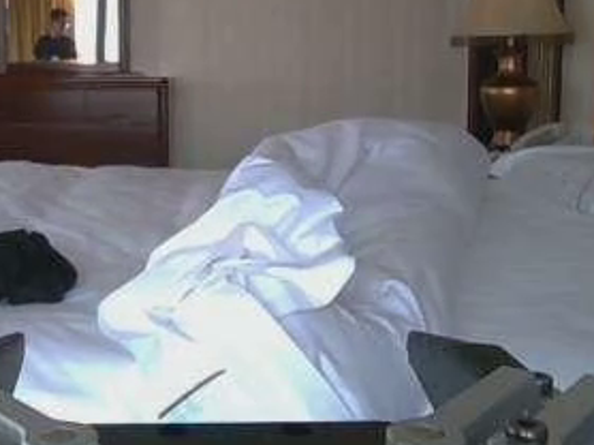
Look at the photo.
Input: Is the spot at pixel (x=142, y=339) less than 2 ft from the camera? Return a boolean.
Output: False
Input: Is the spot at pixel (x=122, y=373) less than 6 ft from the camera? Return a boolean.
Output: True
Input: Is the spot at pixel (x=473, y=63) less than 8 ft from the camera? Return a boolean.
Output: False
Input: Is the spot at pixel (x=490, y=319) less than 2 ft from the camera? Return a boolean.
Output: False
Input: Is the spot at pixel (x=434, y=103) less than 26 ft from the camera? Return a boolean.
Output: True
Input: Is the spot at pixel (x=513, y=18) less than 5.6 ft from the camera? Return a boolean.
Output: False
